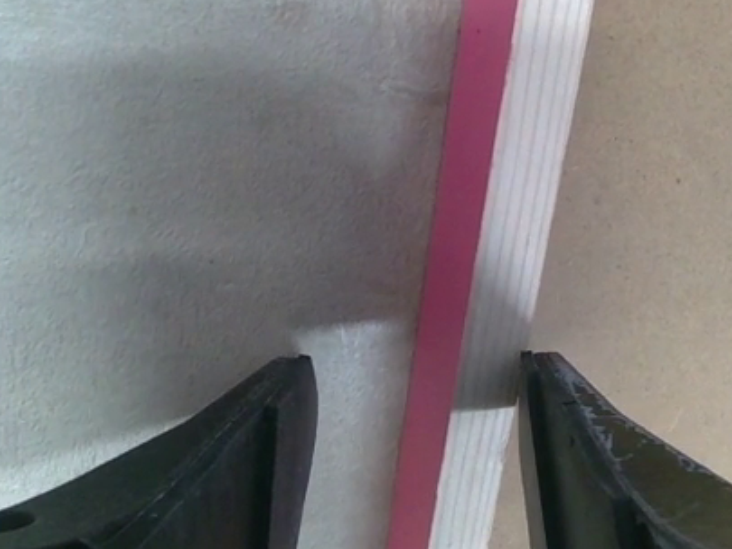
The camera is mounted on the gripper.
viewer distance to the spot at x=94, y=185: 129 mm.
camera proximity the spot at x=29, y=208 vs the spot at x=637, y=394: The spot at x=29, y=208.
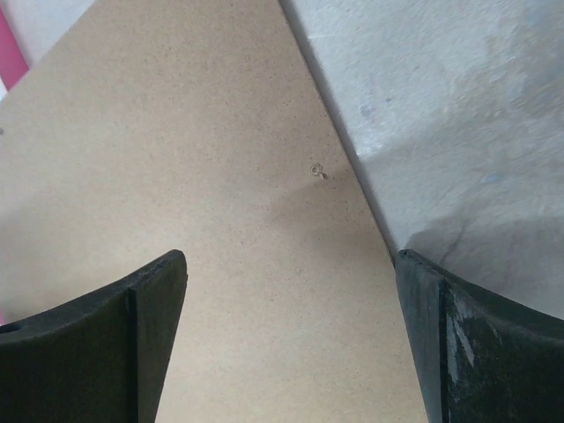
viewer distance to the spot at x=368, y=194: 148 mm.
camera proximity the spot at x=251, y=51 vs the spot at x=438, y=222: The spot at x=438, y=222.
